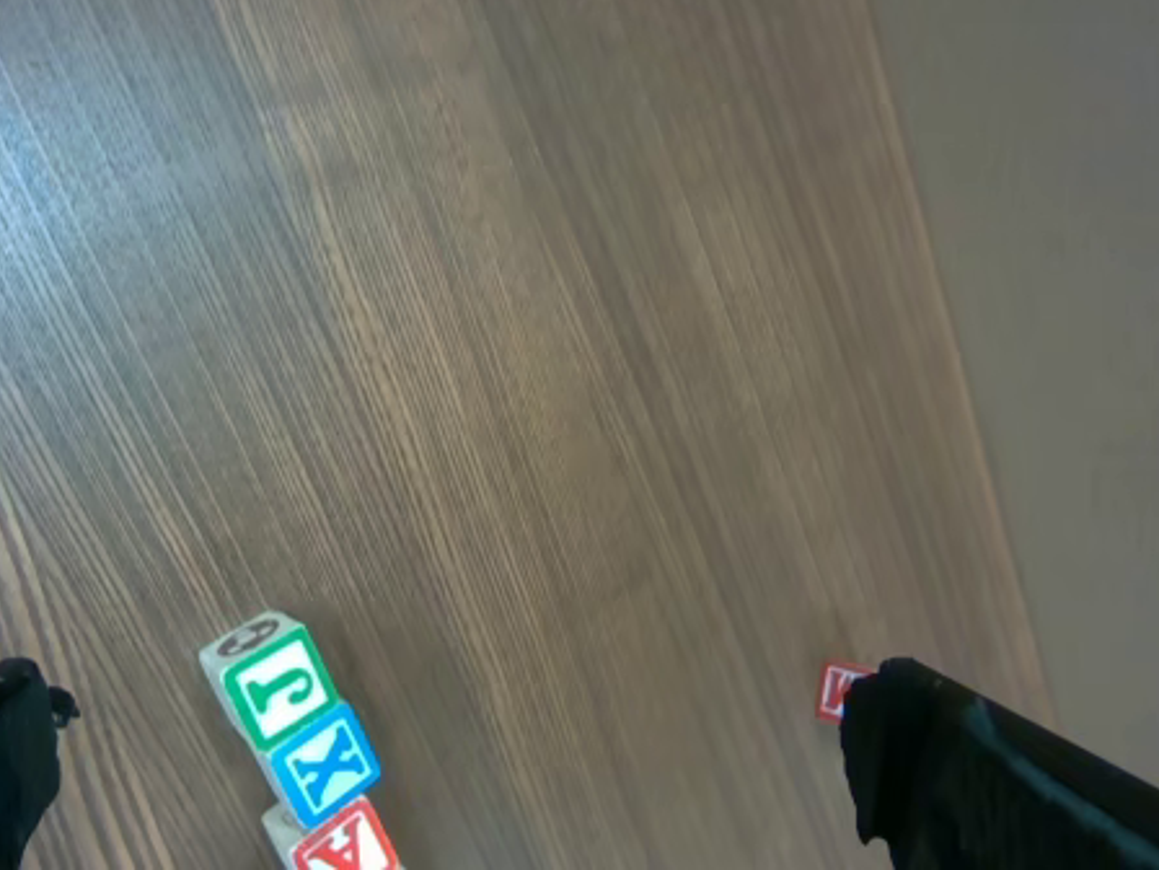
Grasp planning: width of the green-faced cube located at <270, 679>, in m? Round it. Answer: I'd say 0.03 m.
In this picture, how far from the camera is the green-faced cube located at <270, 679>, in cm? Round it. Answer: Close to 26 cm.
